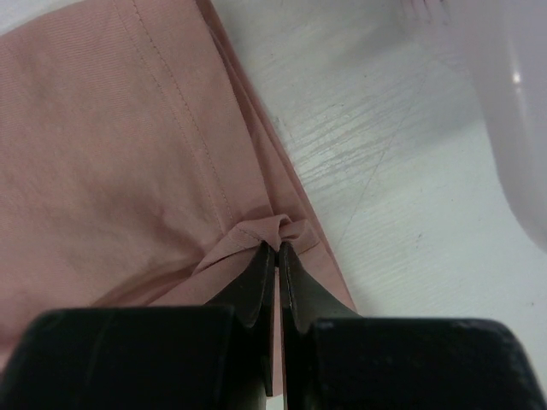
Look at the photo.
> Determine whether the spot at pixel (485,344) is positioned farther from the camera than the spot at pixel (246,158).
No.
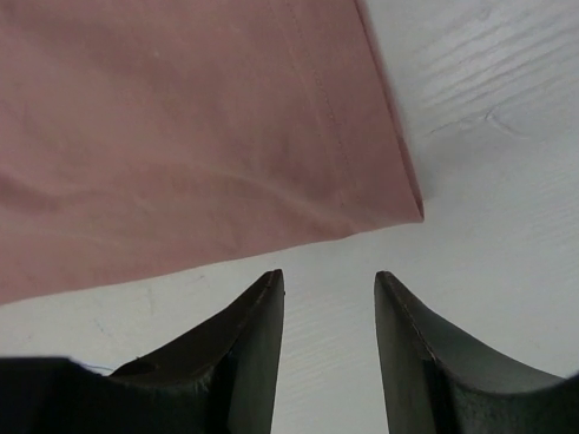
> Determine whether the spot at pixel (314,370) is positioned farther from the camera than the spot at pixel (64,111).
Yes.
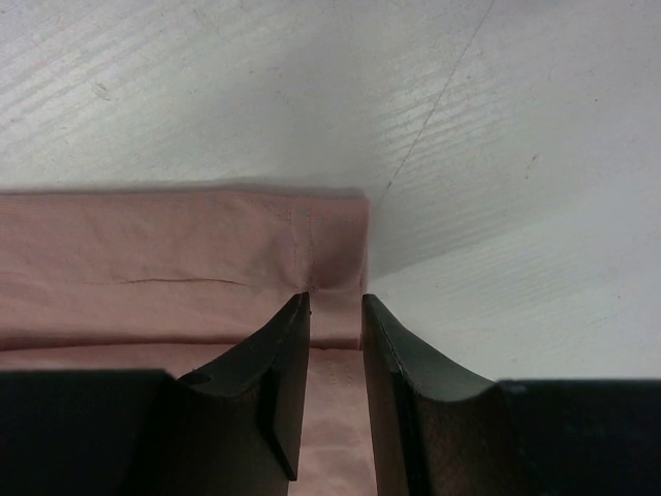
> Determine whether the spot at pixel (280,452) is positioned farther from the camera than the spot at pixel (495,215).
No.
